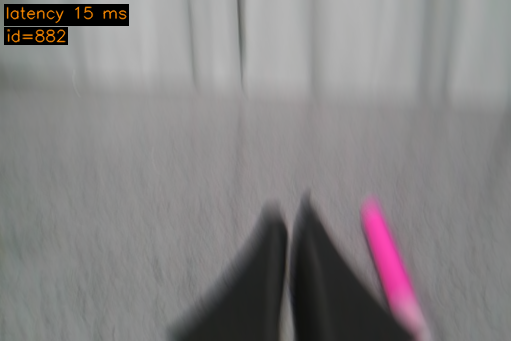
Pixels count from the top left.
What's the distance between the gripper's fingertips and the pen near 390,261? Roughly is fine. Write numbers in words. seventeen centimetres
